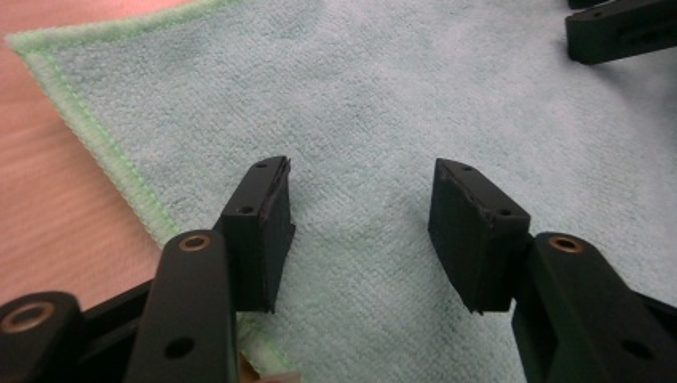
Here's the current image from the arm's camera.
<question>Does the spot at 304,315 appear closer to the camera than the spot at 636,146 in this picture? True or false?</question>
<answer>True</answer>
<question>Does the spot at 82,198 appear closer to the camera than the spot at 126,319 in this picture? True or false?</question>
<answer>False</answer>
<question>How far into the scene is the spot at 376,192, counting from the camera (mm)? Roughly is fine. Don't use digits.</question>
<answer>One hundred seven millimetres</answer>
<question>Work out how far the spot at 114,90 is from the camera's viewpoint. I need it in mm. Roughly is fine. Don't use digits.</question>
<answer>One hundred seven millimetres</answer>
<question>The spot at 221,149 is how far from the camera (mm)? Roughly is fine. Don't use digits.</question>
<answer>One hundred seven millimetres</answer>
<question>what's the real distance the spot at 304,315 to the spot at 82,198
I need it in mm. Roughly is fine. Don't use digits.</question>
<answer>Seventy-six millimetres</answer>
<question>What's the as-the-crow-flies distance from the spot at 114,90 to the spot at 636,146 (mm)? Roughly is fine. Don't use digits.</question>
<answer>One hundred ninety-nine millimetres</answer>
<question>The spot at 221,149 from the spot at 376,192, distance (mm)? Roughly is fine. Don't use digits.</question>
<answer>Forty-nine millimetres</answer>
